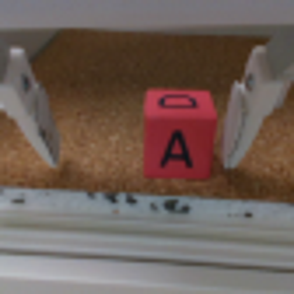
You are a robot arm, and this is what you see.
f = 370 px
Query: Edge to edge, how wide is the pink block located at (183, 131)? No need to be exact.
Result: Approximately 3 cm
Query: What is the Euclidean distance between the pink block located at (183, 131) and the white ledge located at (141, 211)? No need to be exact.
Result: Approximately 5 cm
